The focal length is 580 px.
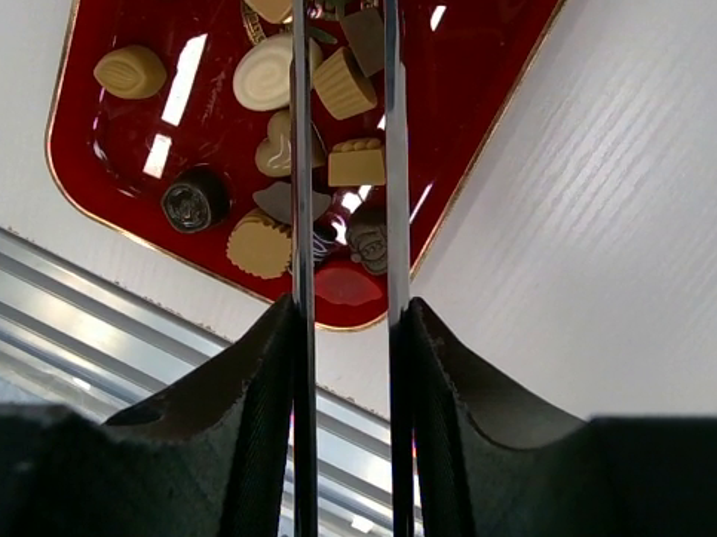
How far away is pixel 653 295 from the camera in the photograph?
0.821 ft

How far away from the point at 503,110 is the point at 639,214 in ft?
0.234

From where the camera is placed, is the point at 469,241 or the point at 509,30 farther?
the point at 469,241

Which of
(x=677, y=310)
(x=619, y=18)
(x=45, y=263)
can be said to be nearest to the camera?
(x=619, y=18)

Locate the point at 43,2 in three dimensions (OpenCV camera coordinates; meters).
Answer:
(-0.133, -0.113, 0.239)

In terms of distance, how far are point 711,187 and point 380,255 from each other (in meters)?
0.135

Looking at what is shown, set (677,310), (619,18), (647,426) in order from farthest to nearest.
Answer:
(677,310) > (619,18) > (647,426)

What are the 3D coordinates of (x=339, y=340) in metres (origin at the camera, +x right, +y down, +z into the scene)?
(-0.009, 0.035, 0.287)

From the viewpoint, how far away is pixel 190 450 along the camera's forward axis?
0.044m

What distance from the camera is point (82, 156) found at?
25.8cm

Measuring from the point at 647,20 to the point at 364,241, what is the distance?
13.5 centimetres

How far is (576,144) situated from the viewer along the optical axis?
229mm

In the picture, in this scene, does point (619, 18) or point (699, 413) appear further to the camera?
point (699, 413)

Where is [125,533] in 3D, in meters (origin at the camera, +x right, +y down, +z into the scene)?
(-0.015, 0.017, 0.038)

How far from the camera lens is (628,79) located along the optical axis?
0.706 ft

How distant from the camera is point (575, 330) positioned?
26.3 cm

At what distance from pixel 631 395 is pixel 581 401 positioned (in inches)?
0.90

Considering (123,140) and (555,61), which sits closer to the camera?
(555,61)

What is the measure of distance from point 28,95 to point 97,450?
0.276 m

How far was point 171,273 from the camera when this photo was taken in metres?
0.286

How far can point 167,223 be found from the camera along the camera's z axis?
0.262 metres

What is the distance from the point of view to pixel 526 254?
0.827ft

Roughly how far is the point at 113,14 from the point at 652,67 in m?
0.213
